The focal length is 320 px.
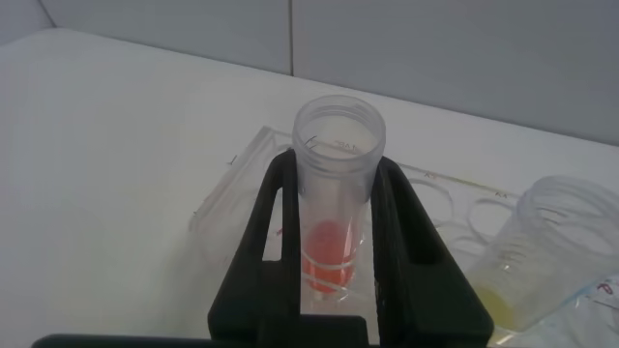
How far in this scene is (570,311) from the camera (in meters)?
0.184

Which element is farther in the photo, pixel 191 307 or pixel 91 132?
pixel 91 132

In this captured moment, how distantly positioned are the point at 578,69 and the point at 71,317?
16.50 inches

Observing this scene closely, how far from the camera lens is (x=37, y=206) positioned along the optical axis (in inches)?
9.40

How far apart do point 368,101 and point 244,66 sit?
16.3 centimetres

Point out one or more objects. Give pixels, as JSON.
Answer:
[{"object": "clear rack", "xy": [238, 184]}]

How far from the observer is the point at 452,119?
1.055 feet

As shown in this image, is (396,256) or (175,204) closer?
(396,256)

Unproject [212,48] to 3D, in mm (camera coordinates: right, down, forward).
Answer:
(-119, -161, 391)

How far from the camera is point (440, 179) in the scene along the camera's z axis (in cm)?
26.5

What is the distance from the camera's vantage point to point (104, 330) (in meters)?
0.179

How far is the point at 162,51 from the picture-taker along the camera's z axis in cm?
41.6

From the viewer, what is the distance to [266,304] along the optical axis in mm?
73

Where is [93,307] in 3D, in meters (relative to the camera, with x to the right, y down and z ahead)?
(-0.129, 0.079, 0.188)

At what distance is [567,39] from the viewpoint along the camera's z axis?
0.255m

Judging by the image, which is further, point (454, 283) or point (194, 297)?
point (194, 297)

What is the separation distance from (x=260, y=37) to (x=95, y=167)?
0.715 feet

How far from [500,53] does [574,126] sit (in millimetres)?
104
